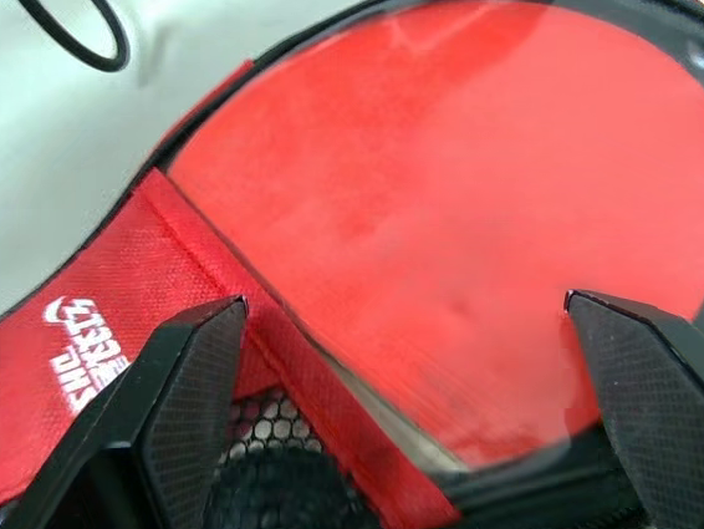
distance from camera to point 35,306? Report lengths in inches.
5 inches.
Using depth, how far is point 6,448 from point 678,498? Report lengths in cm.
13 centimetres.
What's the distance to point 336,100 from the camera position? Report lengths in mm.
146 millimetres.
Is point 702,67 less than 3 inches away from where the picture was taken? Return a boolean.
False
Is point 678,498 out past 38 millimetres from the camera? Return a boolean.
True
